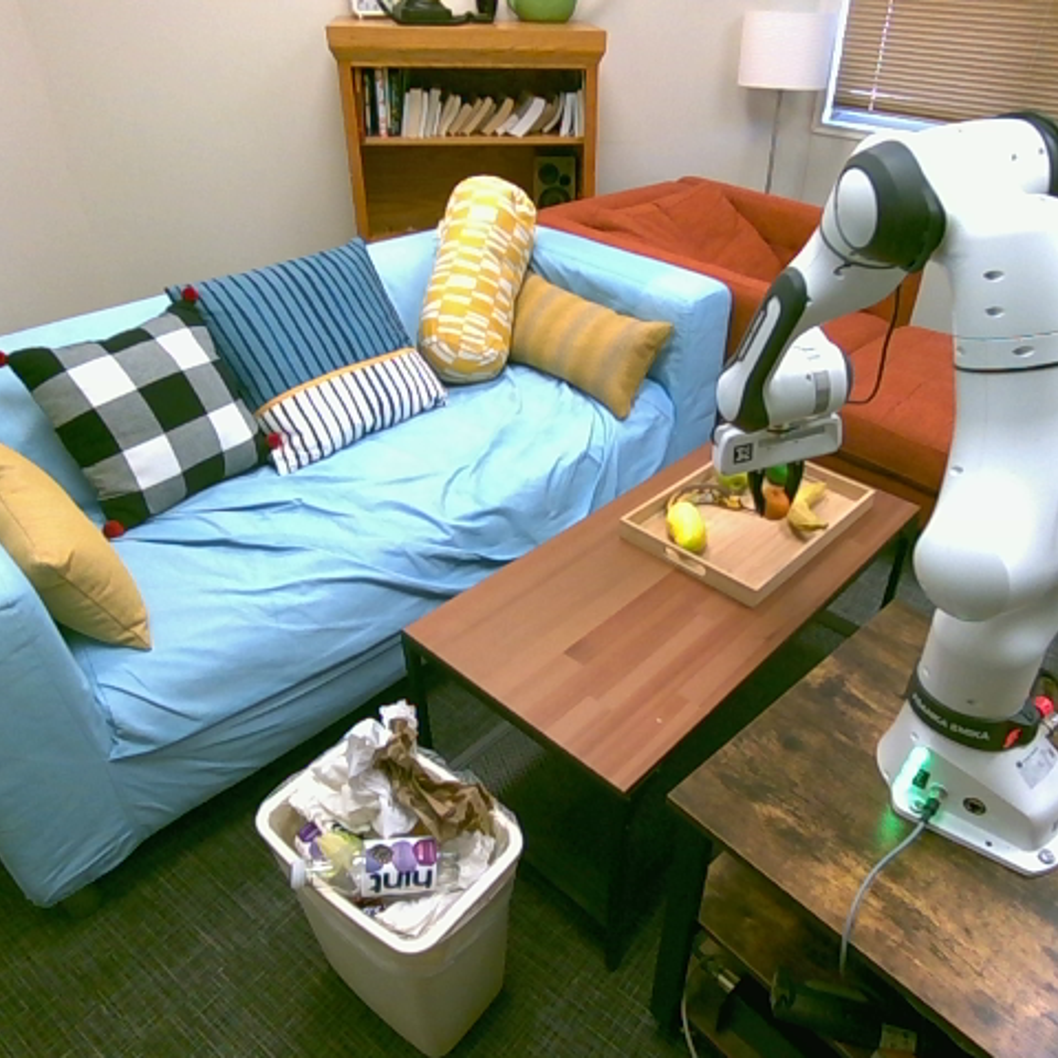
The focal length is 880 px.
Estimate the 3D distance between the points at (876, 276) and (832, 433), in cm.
40.9
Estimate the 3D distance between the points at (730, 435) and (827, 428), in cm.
15.7
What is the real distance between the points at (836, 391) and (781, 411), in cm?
8.0
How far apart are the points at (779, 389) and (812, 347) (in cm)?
8.6
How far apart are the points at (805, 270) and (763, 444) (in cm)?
36.6
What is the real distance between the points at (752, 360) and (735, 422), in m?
0.094
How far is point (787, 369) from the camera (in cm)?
112.5
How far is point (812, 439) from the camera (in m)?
1.323
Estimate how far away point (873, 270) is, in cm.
93.3
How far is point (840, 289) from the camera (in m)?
0.962
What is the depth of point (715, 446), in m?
1.309
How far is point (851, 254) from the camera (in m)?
0.933
